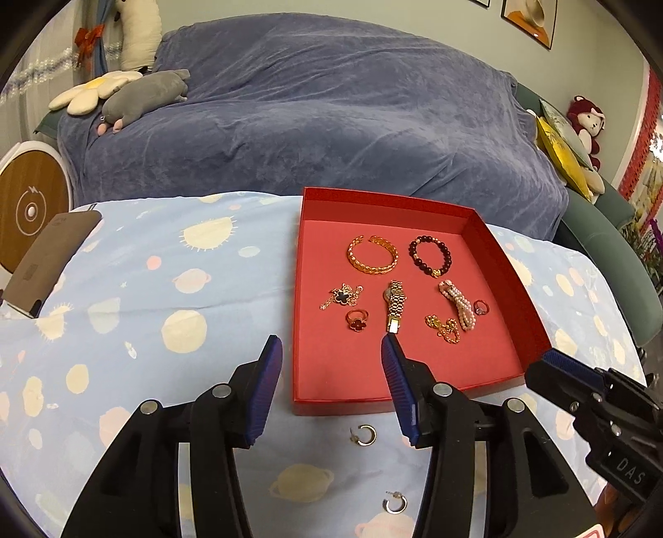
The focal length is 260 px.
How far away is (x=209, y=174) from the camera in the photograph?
2.267 ft

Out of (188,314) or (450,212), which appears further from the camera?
(450,212)

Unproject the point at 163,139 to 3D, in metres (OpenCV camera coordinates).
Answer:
(-0.545, -0.447, 0.604)

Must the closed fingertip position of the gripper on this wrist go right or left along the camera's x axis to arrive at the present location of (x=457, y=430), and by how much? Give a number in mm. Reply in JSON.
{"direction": "right", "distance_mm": 36}

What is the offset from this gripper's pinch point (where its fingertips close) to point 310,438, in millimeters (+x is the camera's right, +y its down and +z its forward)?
(-16, 81, 30)

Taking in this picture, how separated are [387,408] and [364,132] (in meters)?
0.74

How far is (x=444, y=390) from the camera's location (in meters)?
0.07

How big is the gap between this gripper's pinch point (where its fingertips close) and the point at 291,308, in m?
0.11

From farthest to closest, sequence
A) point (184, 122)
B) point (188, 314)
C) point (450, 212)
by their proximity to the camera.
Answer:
point (184, 122) > point (450, 212) > point (188, 314)

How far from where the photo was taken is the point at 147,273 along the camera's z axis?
0.23m

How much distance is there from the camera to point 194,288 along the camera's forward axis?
230 mm

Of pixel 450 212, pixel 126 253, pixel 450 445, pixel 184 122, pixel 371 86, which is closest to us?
pixel 450 445

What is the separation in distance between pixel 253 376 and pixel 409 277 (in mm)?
229

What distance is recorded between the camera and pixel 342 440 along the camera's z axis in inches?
6.38

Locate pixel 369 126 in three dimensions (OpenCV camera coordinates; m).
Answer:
(0.112, -0.475, 0.694)

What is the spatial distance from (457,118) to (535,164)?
430 mm

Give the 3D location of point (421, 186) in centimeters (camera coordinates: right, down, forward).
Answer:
(28.2, -29.5, 74.9)

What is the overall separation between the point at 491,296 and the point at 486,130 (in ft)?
3.53

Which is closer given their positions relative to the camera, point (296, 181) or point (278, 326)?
point (278, 326)

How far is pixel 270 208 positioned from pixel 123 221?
9.27 inches

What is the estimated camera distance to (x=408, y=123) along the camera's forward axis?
2.539 feet

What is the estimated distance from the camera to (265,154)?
0.68 m

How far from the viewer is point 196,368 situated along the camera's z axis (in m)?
0.18

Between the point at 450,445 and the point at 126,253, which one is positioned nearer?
the point at 450,445

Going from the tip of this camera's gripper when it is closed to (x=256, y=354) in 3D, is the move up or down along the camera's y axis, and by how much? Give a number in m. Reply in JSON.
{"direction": "down", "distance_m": 0.028}

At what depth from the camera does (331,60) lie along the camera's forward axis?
80.0cm

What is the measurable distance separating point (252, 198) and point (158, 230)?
5.57 inches
